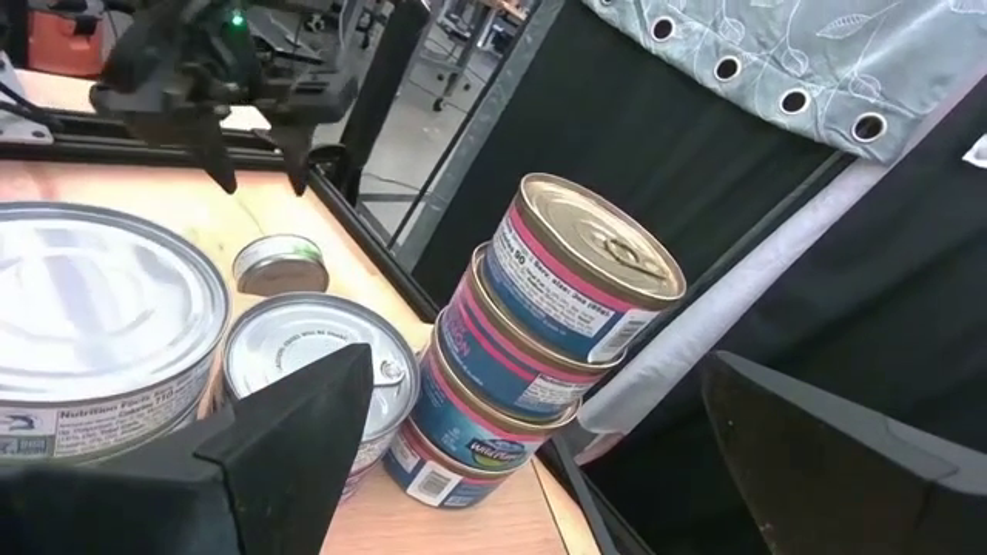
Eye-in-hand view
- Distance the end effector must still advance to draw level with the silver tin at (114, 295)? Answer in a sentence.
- The fingertips would draw level with the silver tin at (114, 295) after a forward move of 5 cm.
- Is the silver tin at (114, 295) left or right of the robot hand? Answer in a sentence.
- With the gripper as reference, the silver tin at (114, 295) sits to the left.
